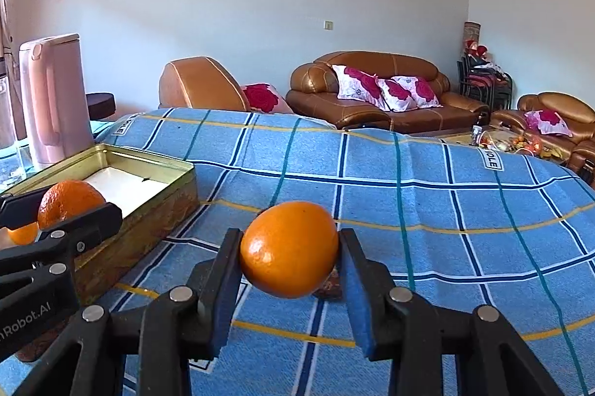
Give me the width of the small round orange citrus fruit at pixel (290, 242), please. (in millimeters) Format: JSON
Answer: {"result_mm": 35}
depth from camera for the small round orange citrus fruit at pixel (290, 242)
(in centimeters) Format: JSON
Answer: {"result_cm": 9.9}
